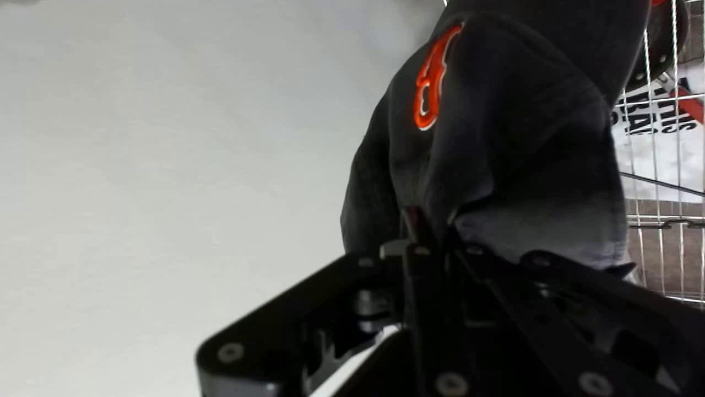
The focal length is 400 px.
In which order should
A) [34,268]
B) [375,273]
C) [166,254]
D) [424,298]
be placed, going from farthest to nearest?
1. [166,254]
2. [34,268]
3. [375,273]
4. [424,298]

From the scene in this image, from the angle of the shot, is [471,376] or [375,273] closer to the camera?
[471,376]

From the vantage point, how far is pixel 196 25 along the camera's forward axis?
666 mm

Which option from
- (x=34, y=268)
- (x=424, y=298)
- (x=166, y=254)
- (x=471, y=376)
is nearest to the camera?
(x=471, y=376)

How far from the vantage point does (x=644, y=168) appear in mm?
908

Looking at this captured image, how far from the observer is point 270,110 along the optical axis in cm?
75.0

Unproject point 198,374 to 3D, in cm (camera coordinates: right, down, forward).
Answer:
(-3.1, 3.5, 8.0)

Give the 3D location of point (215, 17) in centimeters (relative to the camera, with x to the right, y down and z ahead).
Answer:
(-23.8, -30.9, 68.8)

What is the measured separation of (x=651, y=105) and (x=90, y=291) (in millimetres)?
1039

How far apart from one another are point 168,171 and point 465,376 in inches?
24.96

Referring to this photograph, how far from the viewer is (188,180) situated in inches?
25.19

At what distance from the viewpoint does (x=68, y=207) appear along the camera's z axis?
531 millimetres

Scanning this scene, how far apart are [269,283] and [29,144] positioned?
401 millimetres

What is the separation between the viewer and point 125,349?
566mm

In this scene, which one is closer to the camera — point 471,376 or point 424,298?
point 471,376

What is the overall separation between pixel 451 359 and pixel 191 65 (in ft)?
2.28

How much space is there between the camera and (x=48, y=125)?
0.52 metres

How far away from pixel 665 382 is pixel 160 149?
0.65m

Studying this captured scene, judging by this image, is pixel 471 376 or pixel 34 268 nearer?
pixel 471 376

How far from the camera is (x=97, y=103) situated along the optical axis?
56.3cm

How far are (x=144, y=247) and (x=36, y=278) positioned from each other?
0.13 metres

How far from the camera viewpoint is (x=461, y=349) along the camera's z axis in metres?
0.08

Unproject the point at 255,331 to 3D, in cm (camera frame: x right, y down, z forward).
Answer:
(-2.3, 3.0, 9.2)
